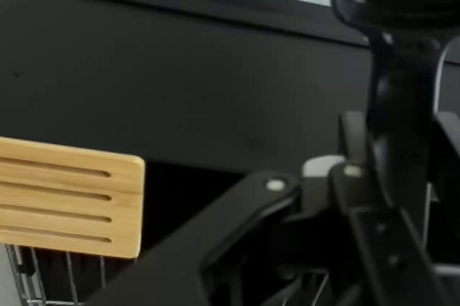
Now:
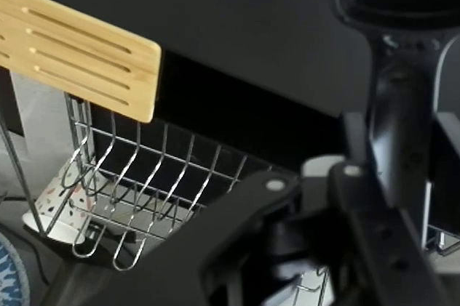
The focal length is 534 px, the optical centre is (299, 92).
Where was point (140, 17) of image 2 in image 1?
[114, 134]
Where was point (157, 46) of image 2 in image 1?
[140, 159]
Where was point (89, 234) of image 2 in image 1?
out of view
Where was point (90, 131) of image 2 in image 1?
out of view
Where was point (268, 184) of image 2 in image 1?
on the gripper
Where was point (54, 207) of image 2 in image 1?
out of view
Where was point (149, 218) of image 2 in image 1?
out of view
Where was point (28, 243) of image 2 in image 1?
out of view
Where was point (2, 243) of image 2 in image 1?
out of view
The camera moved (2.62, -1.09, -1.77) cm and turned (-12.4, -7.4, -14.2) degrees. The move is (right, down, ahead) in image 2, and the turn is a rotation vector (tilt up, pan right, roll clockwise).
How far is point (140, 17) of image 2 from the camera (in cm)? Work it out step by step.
Same point in image 1: (114, 134)
Lens distortion: small
Corrected for the turn = (114, 134) rotated by (12.4, 7.4, 14.2) degrees = (195, -18)
Shift in x = 195 − 140 = 55 px
Pixels from centre = 195 − 299 = -104 px
Depth = (focal length × move right − pixels from centre × move ahead) ÷ shift = (534 × 2.62 − (-104) × (-1.77)) ÷ 55 = (1399.08 − 184.08) ÷ 55 = 1215 ÷ 55 = 22.1 cm
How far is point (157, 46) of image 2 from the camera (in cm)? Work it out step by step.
Same point in image 1: (140, 159)
Lens distortion: small
Corrected for the turn = (140, 159) rotated by (12.4, 7.4, 14.2) degrees = (215, 12)
Shift in x = 215 − 157 = 58 px
Pixels from centre = 215 − 299 = -84 px
Depth = (focal length × move right − pixels from centre × move ahead) ÷ shift = (534 × 2.62 − (-84) × (-1.77)) ÷ 58 = (1399.08 − 148.68) ÷ 58 = 1250.4 ÷ 58 = 21.6 cm
